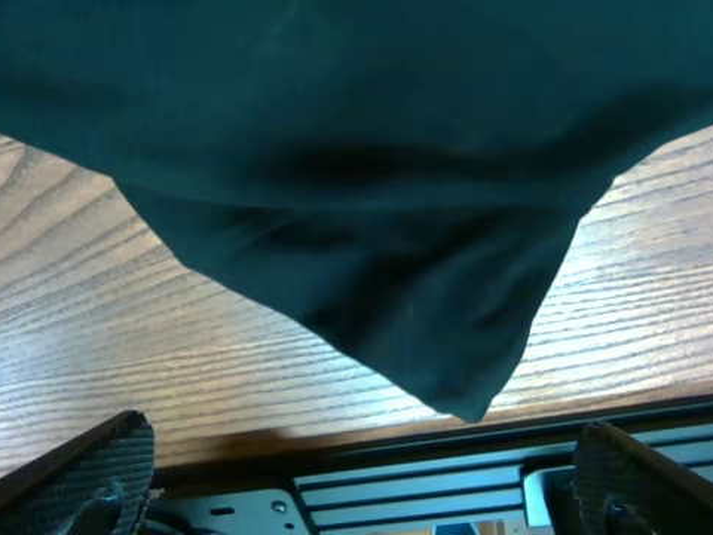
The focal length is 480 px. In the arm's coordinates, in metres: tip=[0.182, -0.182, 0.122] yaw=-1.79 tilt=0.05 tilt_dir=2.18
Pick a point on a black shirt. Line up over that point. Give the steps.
Black shirt: pixel (381, 223)
Going straight down, the gripper lands at: (376, 207)
Error right in the picture ~ 0.002 m
Error up in the picture ~ -0.009 m
Picture right, in the arm's axes = (cos(yaw), sin(yaw)) = (cos(-1.79), sin(-1.79)) = (-0.217, -0.976)
Picture up, in the arm's axes = (-sin(yaw), cos(yaw)) = (0.976, -0.217)
Move = error right * picture right + error up * picture up = 0.002 * (-0.217, -0.976) + (-0.009) * (0.976, -0.217) = (-0.009, 0.000) m
Goal = tip + move = (0.182, -0.182) + (-0.009, 0.000) = (0.173, -0.182) m
Distance to move = sqrt((-0.009)**2 + 0.000**2) = 0.009 m
Lined up before the move (within 0.02 m)? 0.009 < 0.02, so yes
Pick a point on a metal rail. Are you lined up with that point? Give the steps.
Metal rail: pixel (486, 483)
Going straight down, the gripper lands at: (376, 207)
Error right in the picture ~ 0.066 m
Error up in the picture ~ -0.162 m
Picture right, in the arm's axes = (cos(yaw), sin(yaw)) = (cos(-1.79), sin(-1.79)) = (-0.217, -0.976)
Picture up, in the arm's axes = (-sin(yaw), cos(yaw)) = (0.976, -0.217)
Move = error right * picture right + error up * picture up = 0.066 * (-0.217, -0.976) + (-0.162) * (0.976, -0.217) = (-0.172, -0.029) m
Goal = tip + move = (0.182, -0.182) + (-0.172, -0.029) = (0.010, -0.211) m
Distance to move = sqrt((-0.172)**2 + (-0.029)**2) = 0.174 m
Lined up (within 0.02 m)? 0.174 >= 0.02, so no
